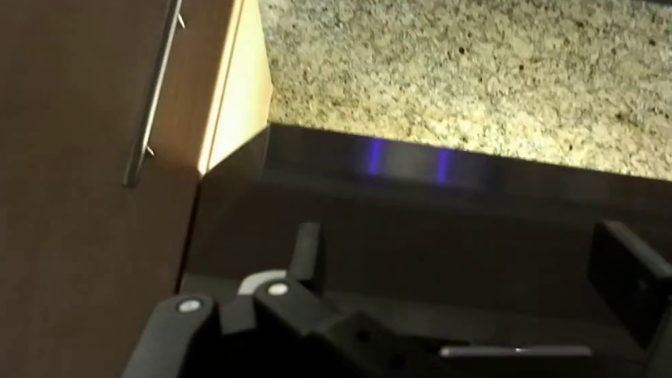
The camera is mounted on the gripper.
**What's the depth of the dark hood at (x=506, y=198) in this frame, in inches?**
~11.8 inches

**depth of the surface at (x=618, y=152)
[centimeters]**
~82.9 centimeters

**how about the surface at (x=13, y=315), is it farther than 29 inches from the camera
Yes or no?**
no

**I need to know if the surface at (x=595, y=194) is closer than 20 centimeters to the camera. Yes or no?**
no

